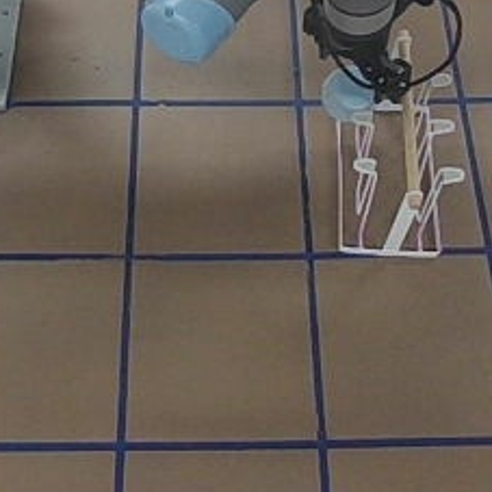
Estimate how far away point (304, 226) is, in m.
1.08
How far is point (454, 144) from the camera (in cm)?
114.4
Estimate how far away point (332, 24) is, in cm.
85.5
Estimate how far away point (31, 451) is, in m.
0.94
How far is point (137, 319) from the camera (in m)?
1.02
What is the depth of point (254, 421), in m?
0.96
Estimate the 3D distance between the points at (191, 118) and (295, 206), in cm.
20.3
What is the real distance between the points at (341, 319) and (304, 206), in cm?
16.2
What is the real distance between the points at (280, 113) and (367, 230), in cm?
21.8
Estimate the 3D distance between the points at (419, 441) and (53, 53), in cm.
74.7
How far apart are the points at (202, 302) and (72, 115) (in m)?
0.34
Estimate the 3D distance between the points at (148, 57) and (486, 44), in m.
0.52
